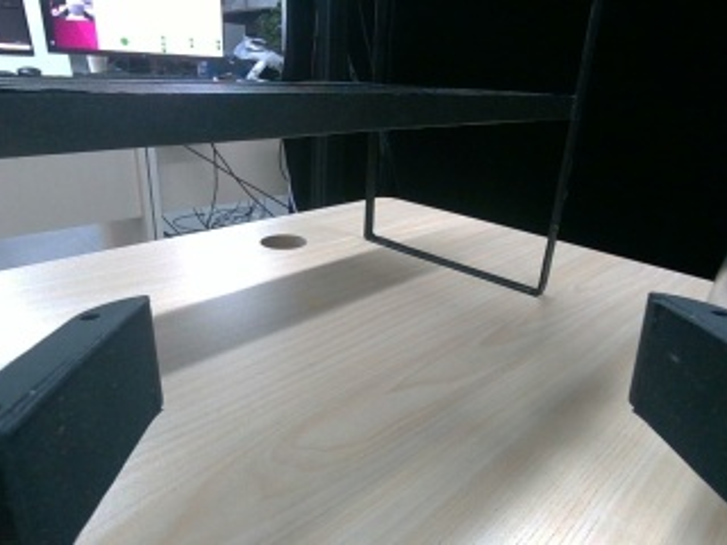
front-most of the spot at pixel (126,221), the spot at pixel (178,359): the spot at pixel (178,359)
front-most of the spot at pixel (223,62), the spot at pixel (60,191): the spot at pixel (60,191)
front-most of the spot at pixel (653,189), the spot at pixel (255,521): the spot at pixel (255,521)
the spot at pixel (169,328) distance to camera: 34 centimeters
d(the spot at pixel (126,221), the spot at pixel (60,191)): 26 centimeters
